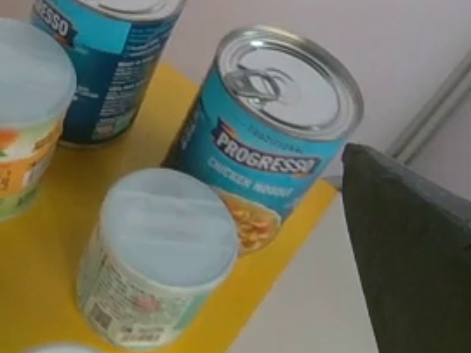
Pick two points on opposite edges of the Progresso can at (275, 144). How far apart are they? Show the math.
Real size: about 7.7 cm
Opposite edges: (202, 88), (316, 176)
Apparent size = sqrt((316 - 202)^2 + (176 - 88)^2) = 144 px
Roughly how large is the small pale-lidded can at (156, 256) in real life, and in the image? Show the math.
Real size: about 9.1 cm
Opposite edges: (113, 343), (195, 179)
Apparent size = sqrt((195 - 113)^2 + (343 - 179)^2) = 183 px
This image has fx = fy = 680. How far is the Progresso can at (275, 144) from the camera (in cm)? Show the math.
Depth = focal length * real size / apparent size = 680 * 7.7 / 144 = 36.4 cm
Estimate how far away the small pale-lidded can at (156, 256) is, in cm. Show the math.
Depth = focal length * real size / apparent size = 680 * 9.1 / 183 = 33.8 cm
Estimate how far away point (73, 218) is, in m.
0.393
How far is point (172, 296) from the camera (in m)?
0.307
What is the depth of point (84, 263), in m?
0.346
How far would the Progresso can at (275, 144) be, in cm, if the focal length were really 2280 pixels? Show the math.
Depth = focal length * real size / apparent size = 2280 * 7.7 / 144 = 121.9 cm
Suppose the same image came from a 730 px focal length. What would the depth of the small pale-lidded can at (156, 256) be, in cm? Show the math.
Depth = focal length * real size / apparent size = 730 * 9.1 / 183 = 36.3 cm
